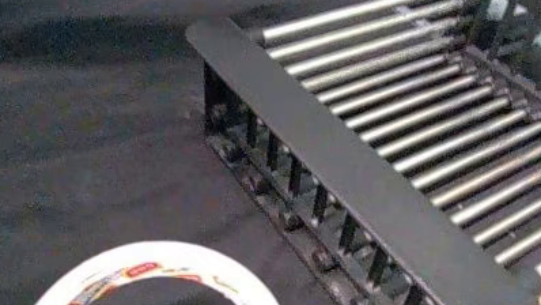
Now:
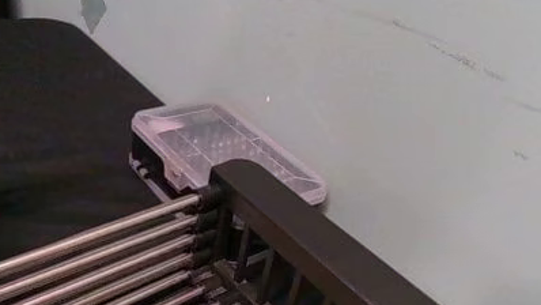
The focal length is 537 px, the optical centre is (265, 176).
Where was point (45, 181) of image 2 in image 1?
[299, 0]
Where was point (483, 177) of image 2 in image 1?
out of view
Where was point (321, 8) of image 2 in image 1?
out of view
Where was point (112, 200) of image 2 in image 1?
hidden
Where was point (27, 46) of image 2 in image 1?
out of view
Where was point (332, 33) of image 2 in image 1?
out of view
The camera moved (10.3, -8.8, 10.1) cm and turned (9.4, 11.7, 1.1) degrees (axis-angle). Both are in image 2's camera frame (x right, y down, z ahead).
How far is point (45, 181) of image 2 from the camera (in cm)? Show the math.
In image 1: (299, 0)
Lens distortion: small
Corrected for the turn = (299, 0) rotated by (-9.4, -11.7, -1.1) degrees = (187, 93)
Parallax in x = 187 - 45 = 142 px
Pixels from centre = 187 - 265 = -78 px
Depth = (focal length * move right - pixels from centre * move ahead) / parallax = (537 * 10.3 - (-78) * 10.1) / 142 = (5531.1 - (-787.8)) / 142 = 6318.9 / 142 = 44.5 cm
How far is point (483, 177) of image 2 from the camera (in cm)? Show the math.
In image 1: out of view, so can't triangulate
Depth ≈ 31.0 cm
